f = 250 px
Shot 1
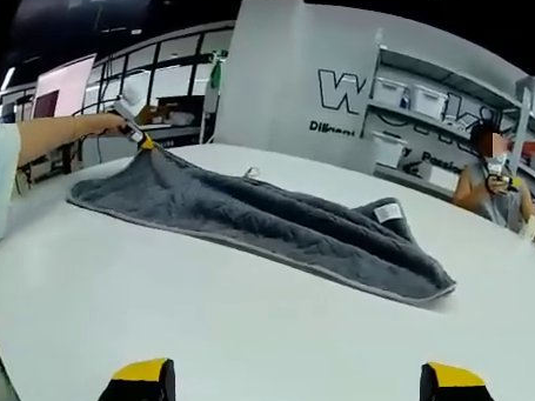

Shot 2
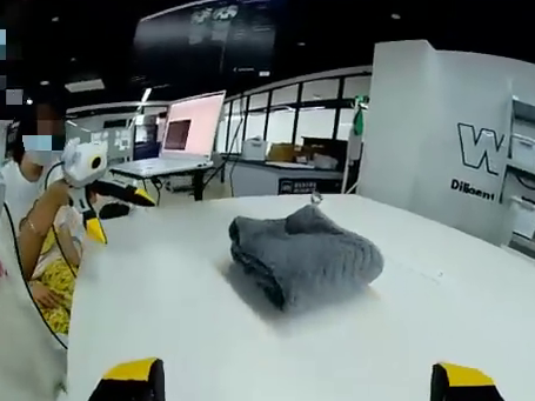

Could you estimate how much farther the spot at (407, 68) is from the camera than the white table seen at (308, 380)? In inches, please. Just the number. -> 87.7
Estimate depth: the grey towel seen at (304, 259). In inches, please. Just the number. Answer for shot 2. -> 11.6
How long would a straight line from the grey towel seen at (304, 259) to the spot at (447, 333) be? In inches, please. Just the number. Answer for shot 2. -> 8.9
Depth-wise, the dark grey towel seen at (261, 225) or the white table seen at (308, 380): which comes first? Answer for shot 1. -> white table
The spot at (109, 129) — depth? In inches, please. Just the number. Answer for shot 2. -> 221.5
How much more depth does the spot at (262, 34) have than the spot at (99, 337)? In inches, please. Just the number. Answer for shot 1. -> 93.3
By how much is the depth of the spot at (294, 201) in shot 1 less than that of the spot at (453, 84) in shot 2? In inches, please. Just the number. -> 64.2
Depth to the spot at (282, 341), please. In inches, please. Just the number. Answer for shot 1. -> 6.9
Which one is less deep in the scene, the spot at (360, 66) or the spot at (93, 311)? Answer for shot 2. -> spot at (93, 311)
